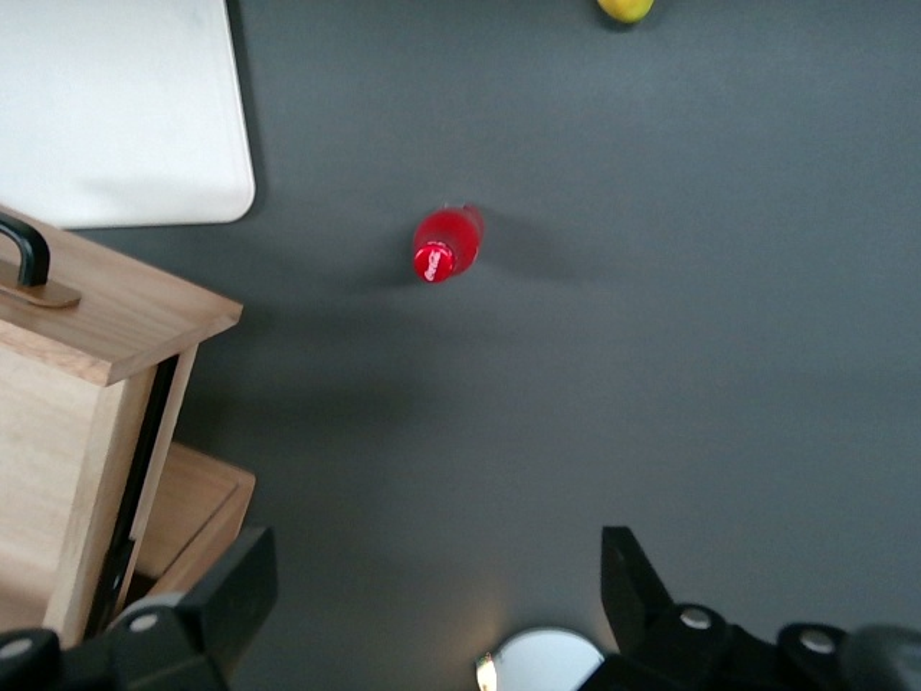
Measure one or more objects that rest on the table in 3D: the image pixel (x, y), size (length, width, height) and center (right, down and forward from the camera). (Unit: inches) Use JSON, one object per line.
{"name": "red bottle", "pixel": [446, 242], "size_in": [1.8, 1.6, 7.1], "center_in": [-0.2, -3.7, 18.3]}

